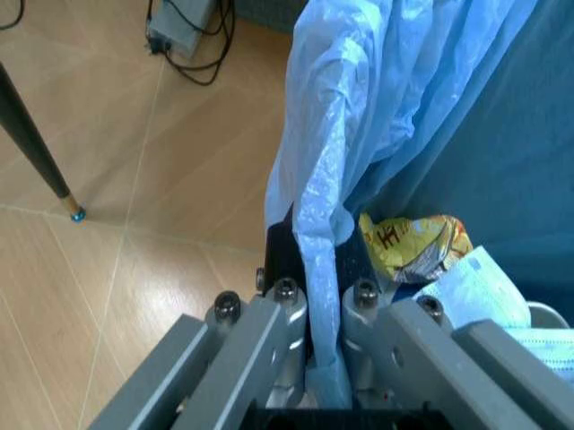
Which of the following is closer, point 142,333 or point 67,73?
point 142,333

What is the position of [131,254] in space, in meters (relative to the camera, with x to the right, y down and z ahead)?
(-0.410, 0.076, 0.769)

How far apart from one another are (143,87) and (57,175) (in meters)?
0.354

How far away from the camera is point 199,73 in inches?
36.65

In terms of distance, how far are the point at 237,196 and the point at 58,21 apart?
2.285 feet

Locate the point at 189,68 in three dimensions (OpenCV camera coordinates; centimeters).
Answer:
(-30.9, -35.4, 92.9)

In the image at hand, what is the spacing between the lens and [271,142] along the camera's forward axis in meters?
0.916

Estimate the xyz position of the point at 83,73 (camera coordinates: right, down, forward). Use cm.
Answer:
(-60.9, -32.4, 86.9)

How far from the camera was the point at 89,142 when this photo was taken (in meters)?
0.821

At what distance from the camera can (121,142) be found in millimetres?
837

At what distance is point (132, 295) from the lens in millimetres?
746

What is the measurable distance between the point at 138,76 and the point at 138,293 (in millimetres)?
501

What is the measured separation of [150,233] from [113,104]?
32.6 cm

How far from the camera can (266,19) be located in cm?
100.5

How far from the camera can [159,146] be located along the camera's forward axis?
0.853 m

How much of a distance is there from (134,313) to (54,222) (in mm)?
279

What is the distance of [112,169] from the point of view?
81.3cm

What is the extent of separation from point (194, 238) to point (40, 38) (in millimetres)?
663

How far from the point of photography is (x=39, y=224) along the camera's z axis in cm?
74.7

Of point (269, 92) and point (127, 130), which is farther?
point (269, 92)

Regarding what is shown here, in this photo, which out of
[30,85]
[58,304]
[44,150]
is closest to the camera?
[44,150]

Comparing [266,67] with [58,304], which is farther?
[266,67]

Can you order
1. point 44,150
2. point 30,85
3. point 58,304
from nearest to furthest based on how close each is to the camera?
point 44,150
point 58,304
point 30,85
